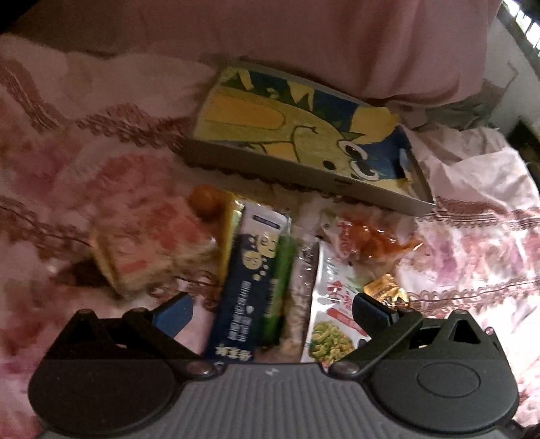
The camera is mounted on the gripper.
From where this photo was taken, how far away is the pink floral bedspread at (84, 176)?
22.5 centimeters
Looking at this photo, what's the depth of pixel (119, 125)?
24.3 centimeters
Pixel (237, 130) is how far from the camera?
31.6 centimeters
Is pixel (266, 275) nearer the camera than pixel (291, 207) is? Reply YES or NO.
YES
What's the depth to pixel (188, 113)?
28.9 centimeters
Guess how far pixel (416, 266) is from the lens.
31.7 centimeters
